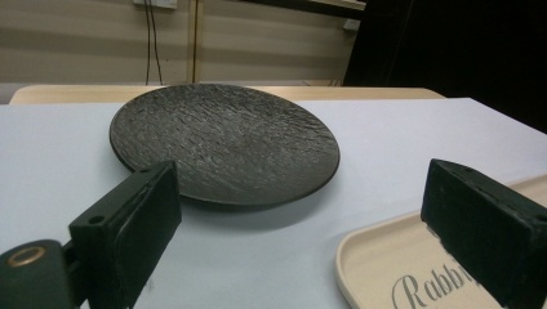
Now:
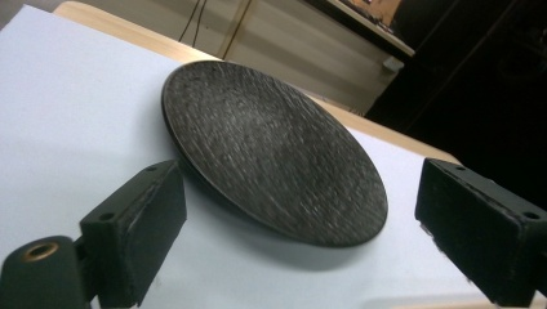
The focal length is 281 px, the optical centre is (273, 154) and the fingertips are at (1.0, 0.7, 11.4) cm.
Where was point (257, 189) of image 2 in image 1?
[212, 180]
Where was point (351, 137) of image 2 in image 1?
[300, 108]
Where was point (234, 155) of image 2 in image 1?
[187, 160]
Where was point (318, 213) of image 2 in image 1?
[271, 180]
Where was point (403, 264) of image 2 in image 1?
[371, 199]
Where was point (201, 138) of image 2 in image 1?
[153, 157]
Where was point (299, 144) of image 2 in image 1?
[250, 132]
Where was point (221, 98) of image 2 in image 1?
[169, 119]
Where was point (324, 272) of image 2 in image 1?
[289, 225]
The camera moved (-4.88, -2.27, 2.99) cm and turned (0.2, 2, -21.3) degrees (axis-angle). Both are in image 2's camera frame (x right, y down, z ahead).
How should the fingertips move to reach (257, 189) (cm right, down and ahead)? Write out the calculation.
Same point in image 1: (212, 180)
Lens distortion: small
Corrected for the turn = (212, 180) rotated by (-0.2, -2, 21.3) degrees = (196, 155)
Parallax in x = 196 − 257 = -61 px
Pixels from centre = 196 − 273 = -77 px
Depth = (focal length × move right − pixels from centre × move ahead) / parallax = (281 × (-4.88) − (-77) × 2.99) / (-61) = (-1371.28 − (-230.23)) / (-61) = -1141.05 / (-61) = 18.7 cm
Right of the camera = (x − centre x) × depth / focal length = (257 − 273) × 18.7 / 281 = -1.1 cm
Down from the camera = (y − centre y) × depth / focal length = (189 − 154) × 18.7 / 281 = 2.3 cm
From the fingertips = (right, down, depth) − fingertips = (-1.1, 2.3, 18.7) − (1.0, 0.7, 11.4) = (-2.1, 1.6, 7.3) cm
Between the fingers? no
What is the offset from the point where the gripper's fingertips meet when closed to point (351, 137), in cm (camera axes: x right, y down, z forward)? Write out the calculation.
Same point in image 1: (300, 108)
Lens distortion: small
Corrected for the turn = (300, 108) rotated by (-0.2, -2, 21.3) degrees = (305, 120)
Parallax in x = 305 − 351 = -46 px
Pixels from centre = 305 − 273 = 32 px
Depth = (focal length × move right − pixels from centre × move ahead) / parallax = (281 × (-4.88) − 32 × 2.99) / (-46) = (-1371.28 − 95.68) / (-46) = -1466.96 / (-46) = 31.9 cm
Right of the camera = (x − centre x) × depth / focal length = (351 − 273) × 31.9 / 281 = 8.9 cm
Down from the camera = (y − centre y) × depth / focal length = (137 − 154) × 31.9 / 281 = -1.9 cm
From the fingertips = (right, down, depth) − fingertips = (8.9, -1.9, 31.9) − (1.0, 0.7, 11.4) = (7.9, -2.6, 20.5) cm
Between the fingers? no
